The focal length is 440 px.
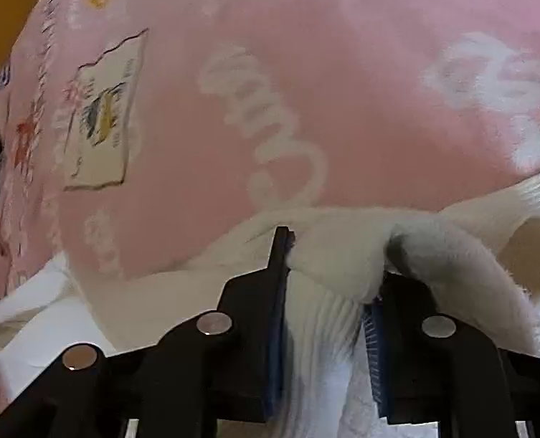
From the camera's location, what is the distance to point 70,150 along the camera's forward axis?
1.744 feet

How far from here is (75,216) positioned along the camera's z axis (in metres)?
0.488

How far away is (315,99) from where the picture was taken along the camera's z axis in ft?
0.805

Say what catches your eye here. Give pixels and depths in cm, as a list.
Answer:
- pink bedspread (469,8): 18.0 cm

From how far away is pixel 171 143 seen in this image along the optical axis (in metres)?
0.350

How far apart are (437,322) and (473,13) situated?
0.164 meters

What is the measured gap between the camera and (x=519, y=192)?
147 mm

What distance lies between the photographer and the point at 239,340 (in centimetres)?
8.6

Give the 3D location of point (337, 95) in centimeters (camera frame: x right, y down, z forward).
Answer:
(3.7, -6.7, 23.4)

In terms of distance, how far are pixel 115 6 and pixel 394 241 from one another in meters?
0.553

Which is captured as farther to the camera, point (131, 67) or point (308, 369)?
point (131, 67)

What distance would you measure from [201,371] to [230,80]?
0.261m

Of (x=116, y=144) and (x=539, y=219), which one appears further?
(x=116, y=144)

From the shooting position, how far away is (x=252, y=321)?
3.55 inches

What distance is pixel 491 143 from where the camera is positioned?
0.170 m

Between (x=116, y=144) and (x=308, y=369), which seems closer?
(x=308, y=369)

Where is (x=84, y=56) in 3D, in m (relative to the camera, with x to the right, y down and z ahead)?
(-0.270, -0.217, 0.562)

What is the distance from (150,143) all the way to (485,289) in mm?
329
